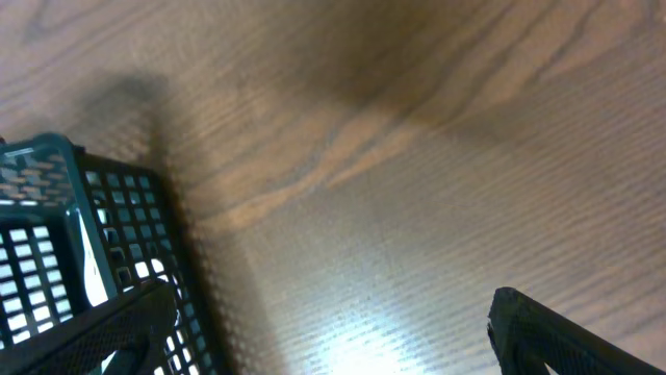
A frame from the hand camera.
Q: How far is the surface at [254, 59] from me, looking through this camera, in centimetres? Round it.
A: Around 25 centimetres.
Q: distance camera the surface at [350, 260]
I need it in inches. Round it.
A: The depth is 9 inches.
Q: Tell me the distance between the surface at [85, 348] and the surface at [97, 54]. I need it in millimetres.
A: It comes to 302 millimetres.
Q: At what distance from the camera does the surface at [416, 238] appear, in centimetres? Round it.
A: The camera is 22 centimetres from the surface at [416, 238].
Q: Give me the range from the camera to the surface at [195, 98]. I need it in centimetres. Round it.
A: The depth is 26 centimetres.
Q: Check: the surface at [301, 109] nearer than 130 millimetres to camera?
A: no
